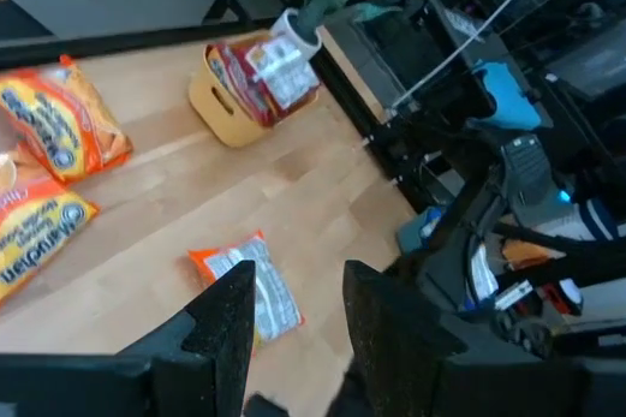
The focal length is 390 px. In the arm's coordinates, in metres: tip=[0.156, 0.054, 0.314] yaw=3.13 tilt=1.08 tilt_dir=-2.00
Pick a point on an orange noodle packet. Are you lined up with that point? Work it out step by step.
Orange noodle packet: pixel (0, 232)
Going straight down, the gripper lands at: (42, 401)
Gap right in the picture ≈ -0.075 m
Gap up in the picture ≈ 0.121 m
Picture right, in the arm's axes = (cos(yaw), sin(yaw)) = (cos(3.13), sin(3.13)) = (-1.000, 0.012)
Picture up, in the arm's axes = (-sin(yaw), cos(yaw)) = (-0.012, -1.000)
Move = gap right × picture right + gap up × picture up = -0.075 × (-1.000, 0.012) + 0.121 × (-0.012, -1.000) = (0.074, -0.122) m
Goal = tip + move = (0.156, 0.054) + (0.074, -0.122) = (0.230, -0.068) m
Distance to move = √(0.074² + (-0.122)²) = 0.143 m
Lined up (within 0.02 m)? 0.143 ≥ 0.02, so no
